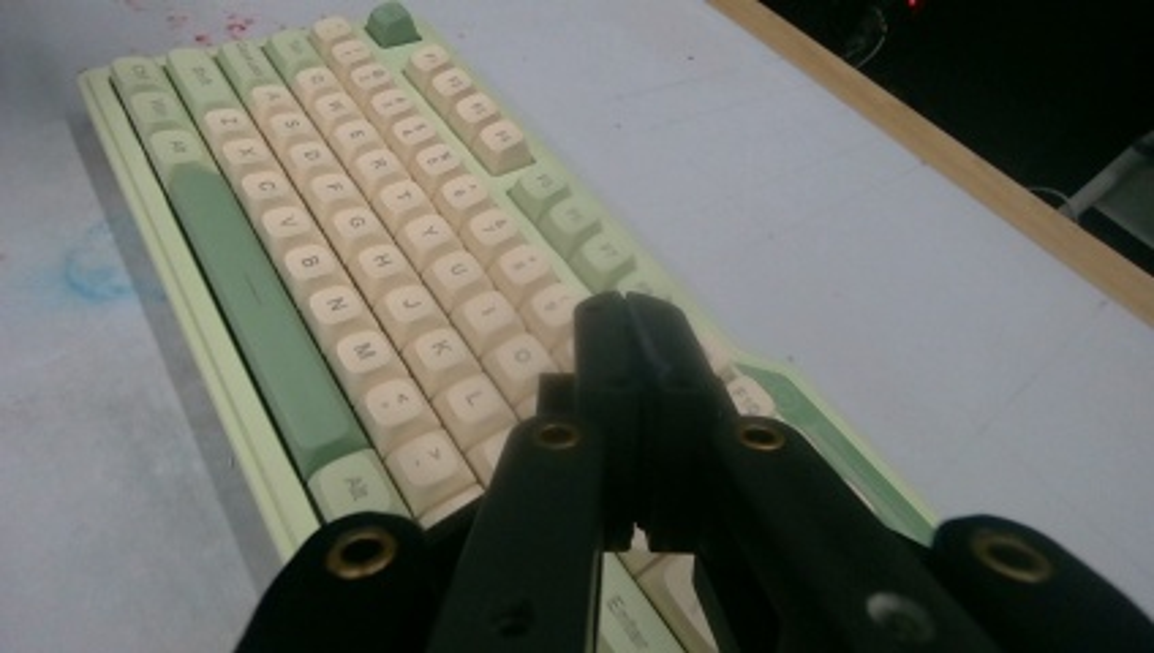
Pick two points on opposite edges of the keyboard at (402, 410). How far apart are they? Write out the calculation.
Actual size: about 14.6 cm
Edge pixels: (274, 546), (601, 203)
Size in the image = sqrt((601 - 274)^2 + (546 - 203)^2) = 474 px
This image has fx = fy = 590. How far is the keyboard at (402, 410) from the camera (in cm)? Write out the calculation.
Distance = focal length * actual size / size in the image = 590 * 14.6 / 474 = 18.2 cm
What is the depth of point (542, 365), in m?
0.173
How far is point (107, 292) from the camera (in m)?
0.193
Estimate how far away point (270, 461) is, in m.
0.151
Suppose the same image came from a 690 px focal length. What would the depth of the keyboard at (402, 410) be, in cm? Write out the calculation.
Distance = focal length * actual size / size in the image = 690 * 14.6 / 474 = 21.3 cm
